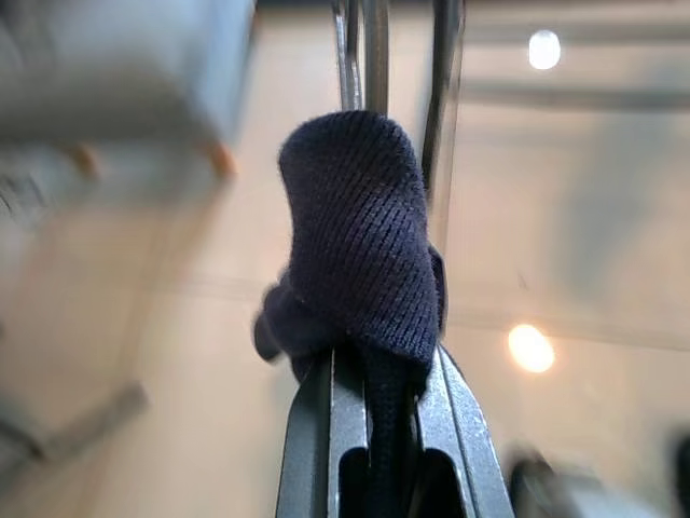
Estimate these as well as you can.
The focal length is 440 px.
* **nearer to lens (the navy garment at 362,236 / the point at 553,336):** The navy garment at 362,236.
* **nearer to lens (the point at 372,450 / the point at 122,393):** The point at 372,450.
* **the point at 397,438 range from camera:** 0.076 m.
